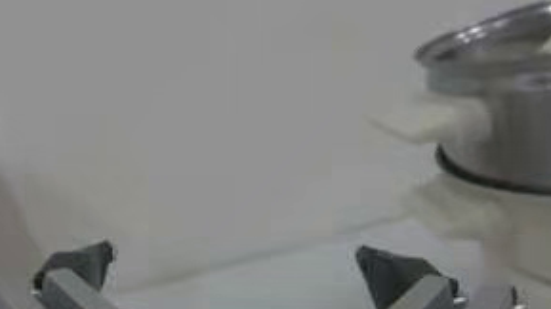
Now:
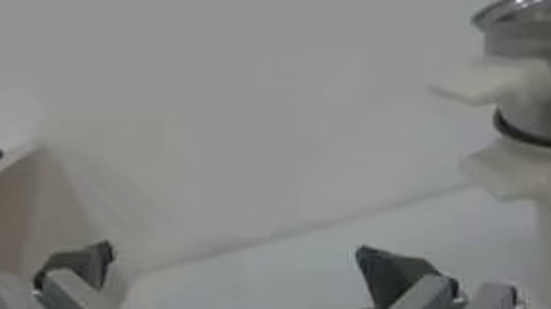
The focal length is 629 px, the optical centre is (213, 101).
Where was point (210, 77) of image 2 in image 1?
[162, 101]
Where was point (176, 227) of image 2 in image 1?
[125, 253]
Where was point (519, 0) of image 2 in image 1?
[461, 35]
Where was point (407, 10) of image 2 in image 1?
[358, 38]
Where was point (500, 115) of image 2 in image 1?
[442, 151]
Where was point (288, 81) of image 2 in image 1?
[241, 106]
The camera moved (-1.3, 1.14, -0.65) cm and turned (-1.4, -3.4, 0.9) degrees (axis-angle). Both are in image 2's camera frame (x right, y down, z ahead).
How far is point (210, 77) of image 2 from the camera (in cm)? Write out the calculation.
In image 1: (162, 101)
Lens distortion: small
Corrected for the turn = (162, 101) rotated by (1.4, 3.4, -0.9) degrees = (199, 86)
Shift in x = 199 − 210 = -11 px
Pixels from centre = 199 − 213 = -14 px
Depth = (focal length × move right − pixels from centre × move ahead) ÷ shift = (629 × (-1.3) − (-14) × (-0.65)) ÷ (-11) = (-817.7 − 9.1) ÷ (-11) = -826.8 ÷ (-11) = 75.2 cm
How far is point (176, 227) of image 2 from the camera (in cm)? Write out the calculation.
In image 1: (125, 253)
Lens distortion: small
Corrected for the turn = (125, 253) rotated by (1.4, 3.4, -0.9) degrees = (165, 237)
Shift in x = 165 − 176 = -11 px
Pixels from centre = 165 − 213 = -48 px
Depth = (focal length × move right − pixels from centre × move ahead) ÷ shift = (629 × (-1.3) − (-48) × (-0.65)) ÷ (-11) = (-817.7 − 31.2) ÷ (-11) = -848.9 ÷ (-11) = 77.2 cm
